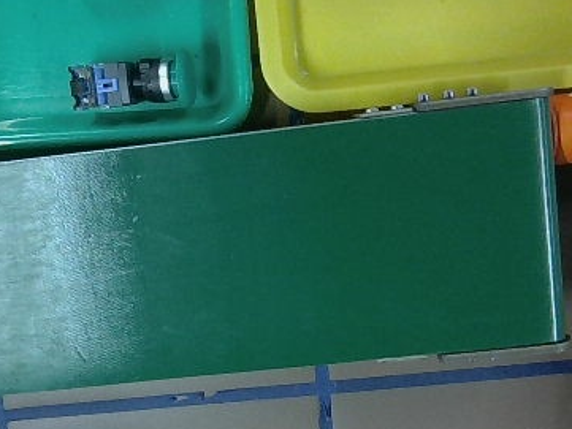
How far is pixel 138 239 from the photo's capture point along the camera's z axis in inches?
17.82

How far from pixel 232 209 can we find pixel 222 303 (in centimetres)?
5.9

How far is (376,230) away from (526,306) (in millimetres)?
103

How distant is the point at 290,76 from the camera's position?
1.574 ft

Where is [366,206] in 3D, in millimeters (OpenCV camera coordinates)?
(49, -5, 447)

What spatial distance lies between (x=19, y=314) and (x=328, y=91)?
244 mm

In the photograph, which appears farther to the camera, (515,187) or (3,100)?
(3,100)

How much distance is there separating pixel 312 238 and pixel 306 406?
0.508 ft

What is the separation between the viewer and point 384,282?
0.45 metres

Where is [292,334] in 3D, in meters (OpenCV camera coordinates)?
(0.004, 0.075, 0.458)

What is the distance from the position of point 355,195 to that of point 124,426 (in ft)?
0.84

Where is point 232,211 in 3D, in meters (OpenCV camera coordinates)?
(-0.033, -0.002, 0.449)

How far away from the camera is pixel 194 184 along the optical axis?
17.58 inches

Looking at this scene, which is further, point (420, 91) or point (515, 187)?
point (420, 91)

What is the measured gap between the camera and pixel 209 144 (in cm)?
44.3

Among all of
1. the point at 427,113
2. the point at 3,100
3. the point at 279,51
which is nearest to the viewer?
the point at 427,113

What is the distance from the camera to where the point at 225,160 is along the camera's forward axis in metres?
0.44

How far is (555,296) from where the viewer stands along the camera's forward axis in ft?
1.49

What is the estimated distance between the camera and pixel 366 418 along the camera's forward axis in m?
0.54

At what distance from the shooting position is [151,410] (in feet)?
1.78

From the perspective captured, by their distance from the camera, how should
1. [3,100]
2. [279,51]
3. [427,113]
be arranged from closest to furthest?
[427,113], [279,51], [3,100]

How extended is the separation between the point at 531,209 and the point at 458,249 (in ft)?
0.16

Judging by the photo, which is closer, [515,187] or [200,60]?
[515,187]
